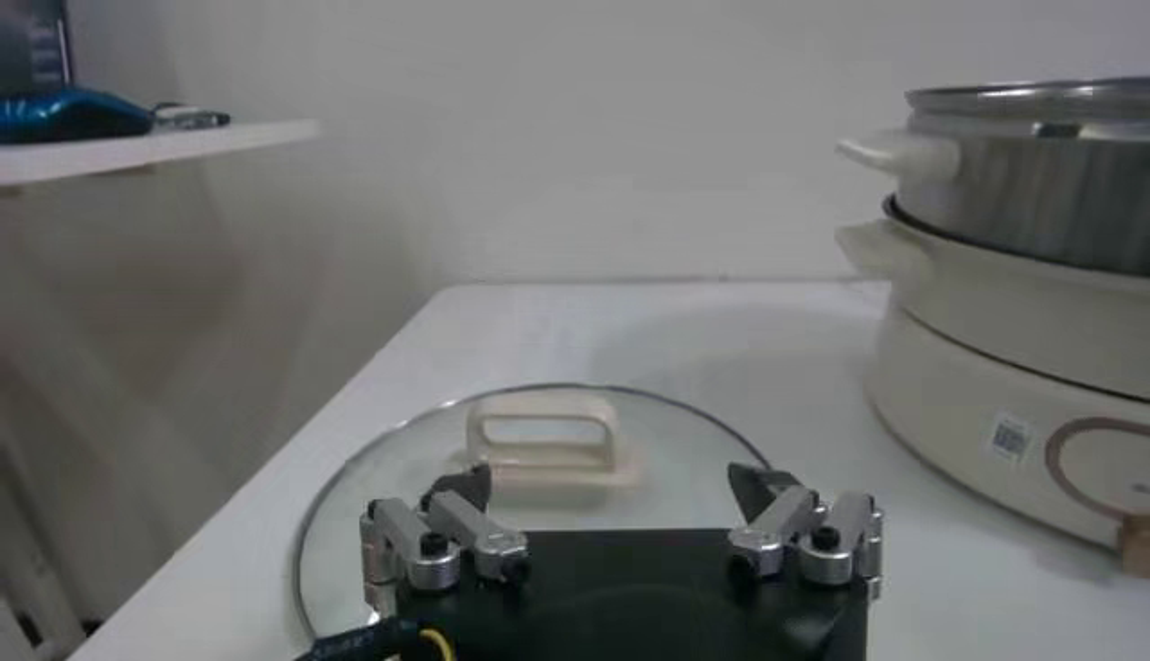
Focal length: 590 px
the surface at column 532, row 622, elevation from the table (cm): 14
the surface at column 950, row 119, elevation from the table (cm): 21
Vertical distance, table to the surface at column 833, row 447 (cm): 0
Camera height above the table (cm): 24
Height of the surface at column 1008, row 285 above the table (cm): 13
